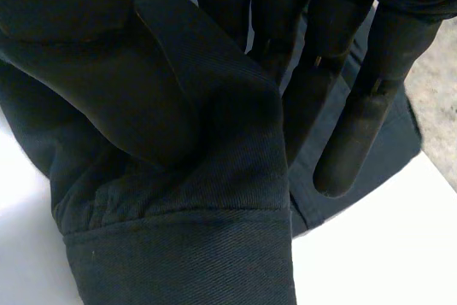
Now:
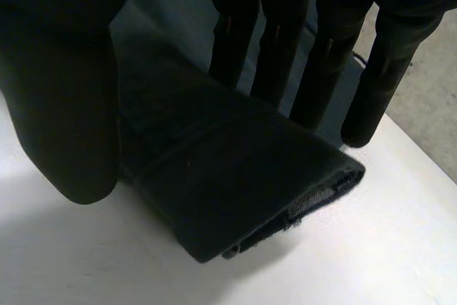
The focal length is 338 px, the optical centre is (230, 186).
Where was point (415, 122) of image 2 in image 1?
[454, 167]
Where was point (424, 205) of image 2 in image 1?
out of view
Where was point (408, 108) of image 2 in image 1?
[448, 152]
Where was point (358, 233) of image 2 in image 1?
[403, 304]
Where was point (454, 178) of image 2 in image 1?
out of view
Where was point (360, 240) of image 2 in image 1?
out of view
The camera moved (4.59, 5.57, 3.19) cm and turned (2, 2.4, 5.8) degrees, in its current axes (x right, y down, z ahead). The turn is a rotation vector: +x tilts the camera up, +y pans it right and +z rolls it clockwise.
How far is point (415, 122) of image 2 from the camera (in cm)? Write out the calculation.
Same point in image 1: (454, 167)
Lens distortion: small
With the camera's turn undone = (454, 167) rotated by (-2, -2.4, -5.8) degrees = (431, 158)
Parallax in y = 158 - 122 = 36 px
Pixels from centre = 158 - 186 = -28 px
Depth = (focal length * move down - pixels from centre * move ahead) / parallax = (338 * 5.57 - (-28) * 3.19) / 36 = (1882.66 - (-89.32)) / 36 = 1971.98 / 36 = 54.8 cm
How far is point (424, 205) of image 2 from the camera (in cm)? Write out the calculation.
Same point in image 1: out of view, so can't triangulate
Depth by eye: about 36.2 cm
